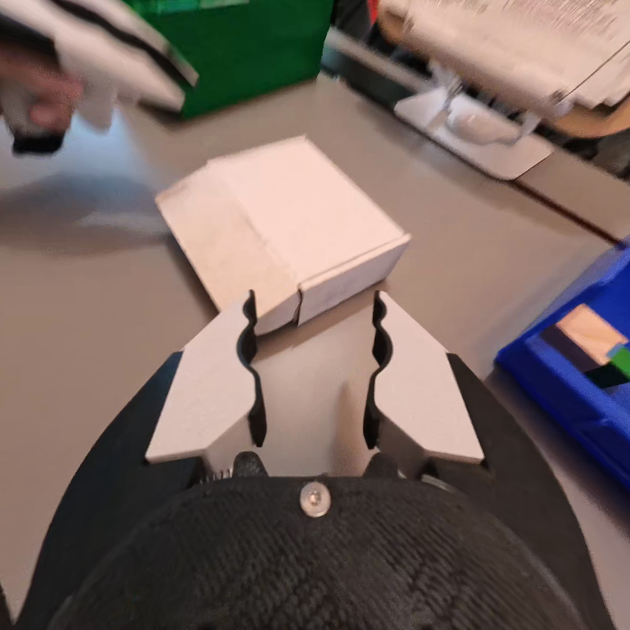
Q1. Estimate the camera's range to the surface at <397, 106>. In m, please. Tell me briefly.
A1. The range from the camera to the surface at <397, 106> is 0.436 meters.

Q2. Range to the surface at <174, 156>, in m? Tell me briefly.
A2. The z-distance from the camera to the surface at <174, 156> is 0.313 meters.

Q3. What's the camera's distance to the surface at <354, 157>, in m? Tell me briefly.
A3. From where the picture was taken, the surface at <354, 157> is about 0.356 meters away.

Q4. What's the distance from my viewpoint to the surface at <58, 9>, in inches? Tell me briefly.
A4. Measured from the camera, the surface at <58, 9> is 6.7 inches away.

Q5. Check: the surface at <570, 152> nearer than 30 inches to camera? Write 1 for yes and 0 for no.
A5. 0

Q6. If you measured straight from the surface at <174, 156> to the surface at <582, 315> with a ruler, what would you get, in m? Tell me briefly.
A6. The surface at <582, 315> lies at a distance from the surface at <174, 156> of about 0.436 meters.

